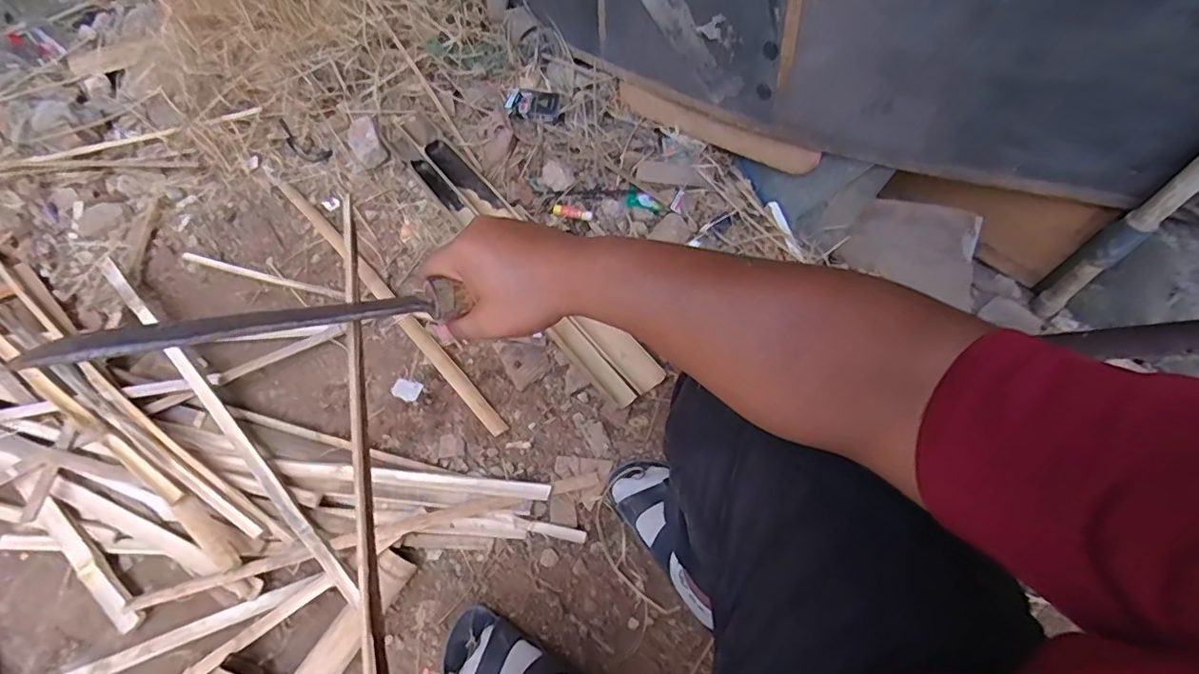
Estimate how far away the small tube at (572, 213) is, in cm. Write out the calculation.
Edges: (551, 209), (594, 216)
Physical size ≈ 8.1 cm
Apparent size = √((594 - 551)² + (216 - 209)²) = 44 px
Focal length ≈ 550 px
Depth = focal length × physical size / apparent size = 550 × 8.1 / 44 = 101.2 cm
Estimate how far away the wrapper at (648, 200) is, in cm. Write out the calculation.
Edges: (625, 197), (665, 206)
Physical size ≈ 7.3 cm
Apparent size = √((665 - 625)² + (206 - 197)²) = 41 px
Depth = focal length × physical size / apparent size = 550 × 7.3 / 41 = 97.9 cm
